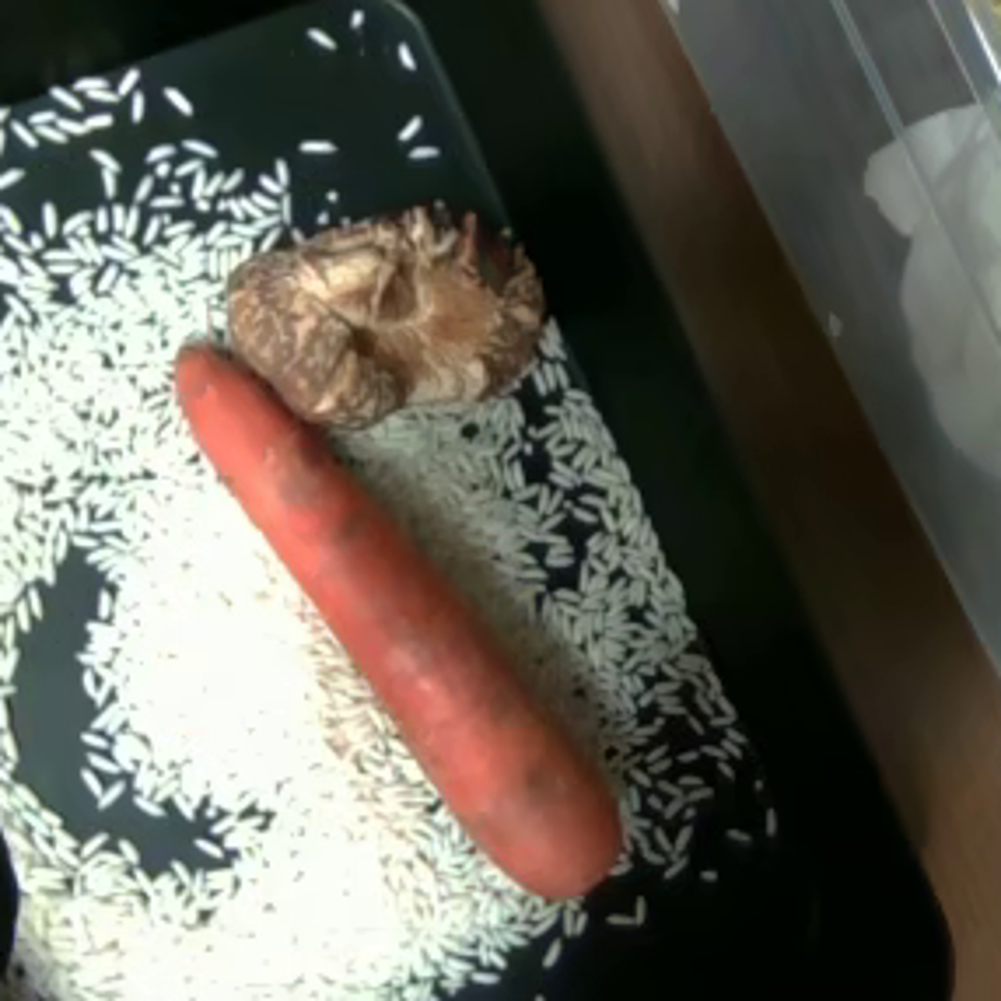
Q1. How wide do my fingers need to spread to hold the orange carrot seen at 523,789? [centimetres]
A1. 2.3

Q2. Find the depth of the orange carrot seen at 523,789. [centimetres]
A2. 22.4

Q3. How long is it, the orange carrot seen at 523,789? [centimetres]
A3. 13.5

